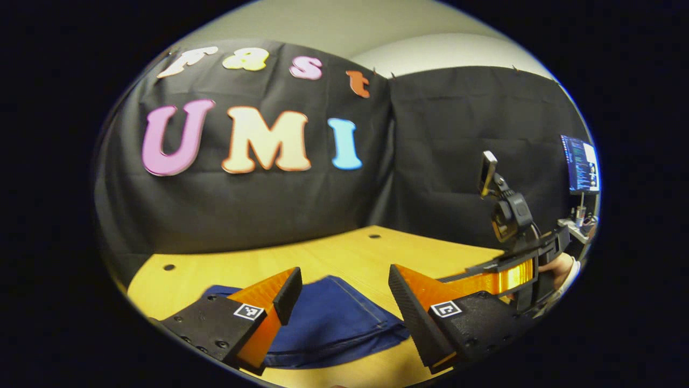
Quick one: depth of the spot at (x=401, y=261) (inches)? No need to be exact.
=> The camera is 20 inches from the spot at (x=401, y=261).
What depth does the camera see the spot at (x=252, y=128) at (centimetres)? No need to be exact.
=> I'd say 59 centimetres.
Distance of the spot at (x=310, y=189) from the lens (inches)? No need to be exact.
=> Close to 30 inches.
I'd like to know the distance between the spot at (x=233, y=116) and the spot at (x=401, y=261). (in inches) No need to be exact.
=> Just about 35 inches.
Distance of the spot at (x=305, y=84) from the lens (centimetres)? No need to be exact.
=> About 68 centimetres.
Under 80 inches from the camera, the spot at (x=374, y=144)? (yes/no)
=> yes
